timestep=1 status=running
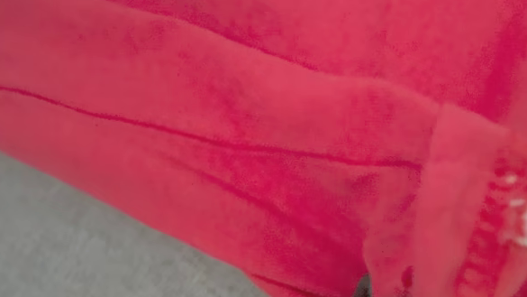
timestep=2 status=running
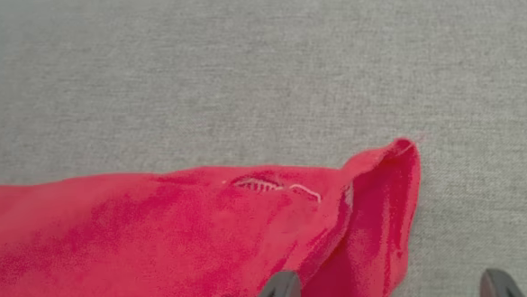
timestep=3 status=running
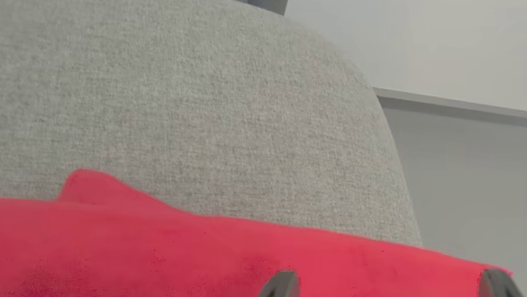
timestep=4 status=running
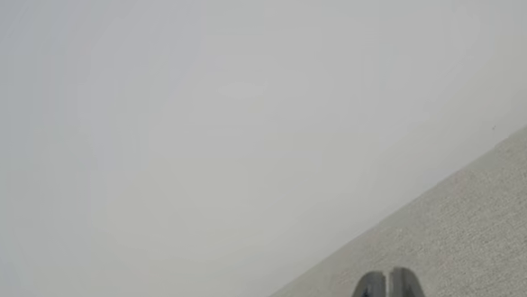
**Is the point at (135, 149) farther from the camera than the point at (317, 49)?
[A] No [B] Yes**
[B]

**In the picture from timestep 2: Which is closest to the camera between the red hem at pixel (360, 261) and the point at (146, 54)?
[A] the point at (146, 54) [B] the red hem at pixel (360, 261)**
[B]

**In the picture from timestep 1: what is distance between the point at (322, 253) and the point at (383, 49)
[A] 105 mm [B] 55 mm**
[B]

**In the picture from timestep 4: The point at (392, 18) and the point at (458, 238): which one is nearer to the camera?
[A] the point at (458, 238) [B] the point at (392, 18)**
[A]

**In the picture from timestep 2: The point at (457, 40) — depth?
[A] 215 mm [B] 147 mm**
[A]

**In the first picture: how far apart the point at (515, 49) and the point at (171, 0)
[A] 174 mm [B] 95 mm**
[B]

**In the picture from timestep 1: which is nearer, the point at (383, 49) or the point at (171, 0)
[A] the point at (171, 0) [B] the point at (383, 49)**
[B]

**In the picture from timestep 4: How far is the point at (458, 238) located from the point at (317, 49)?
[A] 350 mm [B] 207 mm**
[A]

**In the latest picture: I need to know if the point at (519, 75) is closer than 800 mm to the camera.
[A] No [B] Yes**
[B]

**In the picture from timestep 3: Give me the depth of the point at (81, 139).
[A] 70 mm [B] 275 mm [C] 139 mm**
[B]

